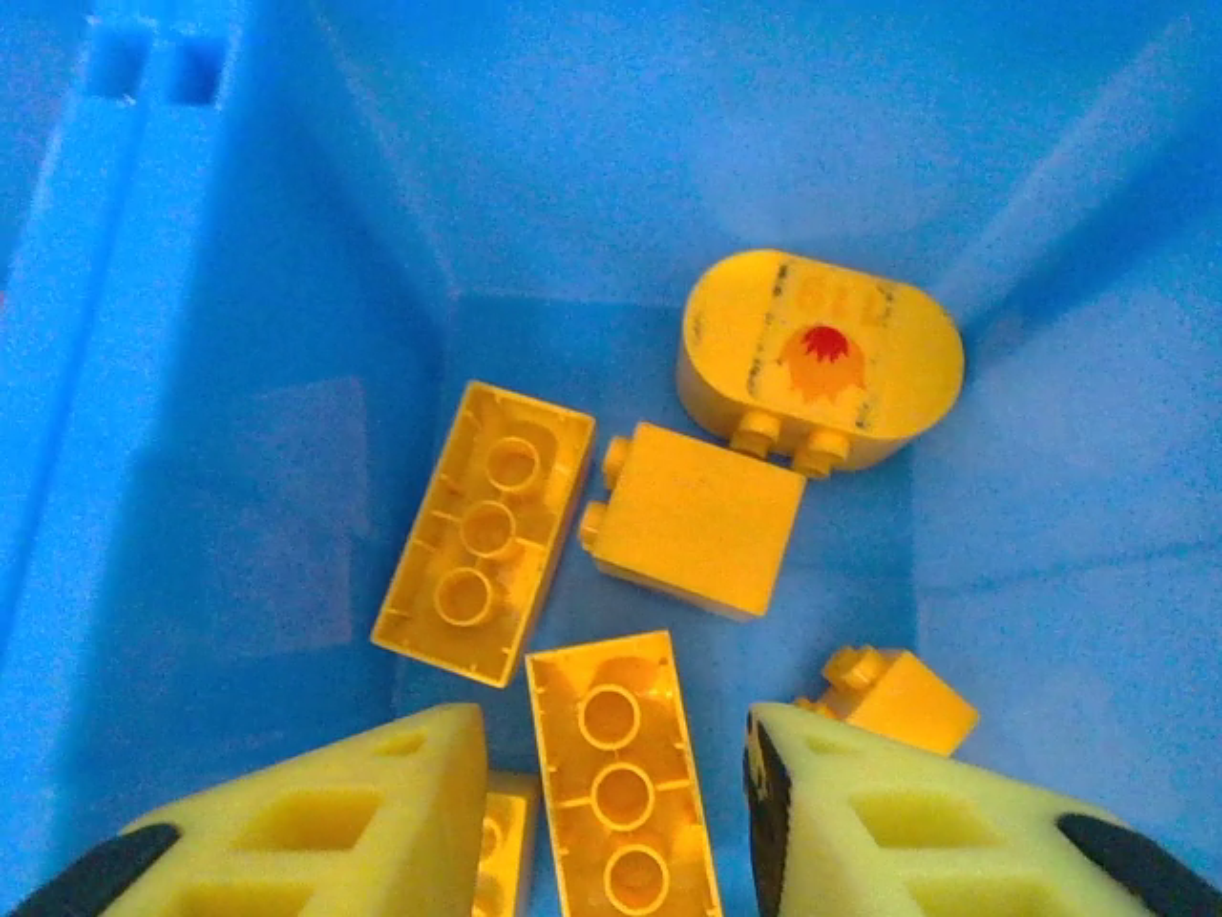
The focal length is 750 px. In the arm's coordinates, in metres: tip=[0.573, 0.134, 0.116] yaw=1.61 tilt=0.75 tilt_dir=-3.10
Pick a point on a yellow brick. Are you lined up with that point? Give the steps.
Yellow brick: at (621, 812)
Going straight down, the gripper lands at: (613, 719)
Error right in the picture ≈ 0.001 m
Error up in the picture ≈ -0.018 m
Picture right, in the arm's axes = (cos(yaw), sin(yaw)) = (cos(1.61), sin(1.61)) = (-0.039, 0.999)
Picture up, in the arm's axes = (-sin(yaw), cos(yaw)) = (-0.999, -0.039)
Move = error right × picture right + error up × picture up = 0.001 × (-0.039, 0.999) + (-0.018) × (-0.999, -0.039) = (0.018, 0.002) m
New position = tip + move = (0.573, 0.134) + (0.018, 0.002) = (0.591, 0.136) m
Distance to move = √(0.018² + 0.002²) = 0.018 m
Lined up (within 0.02 m)? 0.018 < 0.02, so yes
